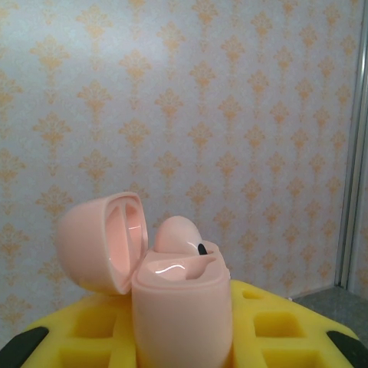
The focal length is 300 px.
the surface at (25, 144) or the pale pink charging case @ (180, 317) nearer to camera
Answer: the pale pink charging case @ (180, 317)
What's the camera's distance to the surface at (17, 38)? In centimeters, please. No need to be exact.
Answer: 47 centimeters
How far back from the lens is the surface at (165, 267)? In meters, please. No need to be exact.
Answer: 0.07 meters
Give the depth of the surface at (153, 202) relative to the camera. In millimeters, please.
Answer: 607 millimeters
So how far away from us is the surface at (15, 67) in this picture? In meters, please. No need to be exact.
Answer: 0.47 meters
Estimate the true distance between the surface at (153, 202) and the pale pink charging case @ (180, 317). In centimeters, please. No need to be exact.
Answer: 56 centimeters
